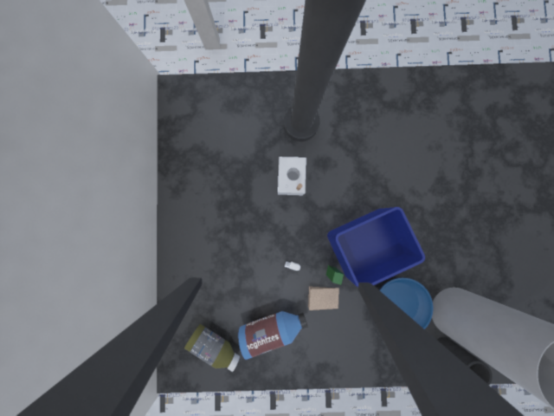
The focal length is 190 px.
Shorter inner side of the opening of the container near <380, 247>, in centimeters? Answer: 11.8
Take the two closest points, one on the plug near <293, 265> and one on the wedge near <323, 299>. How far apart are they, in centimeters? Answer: 4.8
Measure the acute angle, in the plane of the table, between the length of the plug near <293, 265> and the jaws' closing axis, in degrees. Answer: 15
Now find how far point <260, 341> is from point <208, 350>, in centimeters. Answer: 11.9
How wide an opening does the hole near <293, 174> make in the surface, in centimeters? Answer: 3.1
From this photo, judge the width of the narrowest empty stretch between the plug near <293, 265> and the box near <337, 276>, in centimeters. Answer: 6.6
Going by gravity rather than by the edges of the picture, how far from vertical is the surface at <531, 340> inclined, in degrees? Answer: 0
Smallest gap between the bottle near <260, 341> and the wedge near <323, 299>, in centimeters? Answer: 1.6
